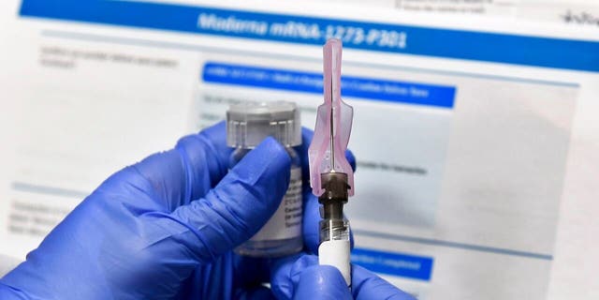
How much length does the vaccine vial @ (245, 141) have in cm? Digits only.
4

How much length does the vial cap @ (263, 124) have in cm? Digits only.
2

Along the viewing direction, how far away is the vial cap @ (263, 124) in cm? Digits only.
26

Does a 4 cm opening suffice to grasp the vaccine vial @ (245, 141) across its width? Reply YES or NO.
YES

